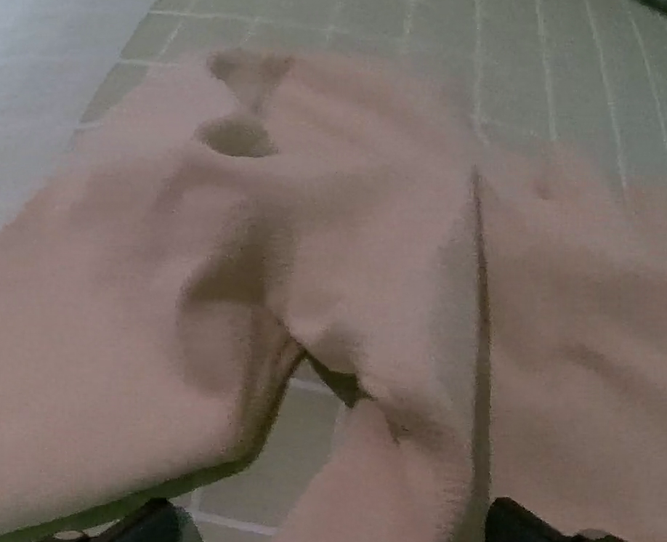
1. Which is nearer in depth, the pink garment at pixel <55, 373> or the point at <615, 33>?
the pink garment at pixel <55, 373>
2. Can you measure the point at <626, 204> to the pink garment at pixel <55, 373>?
25.7 cm
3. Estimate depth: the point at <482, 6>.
31.1 cm
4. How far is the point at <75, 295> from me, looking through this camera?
18.6 cm
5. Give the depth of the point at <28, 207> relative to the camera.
20.5 cm
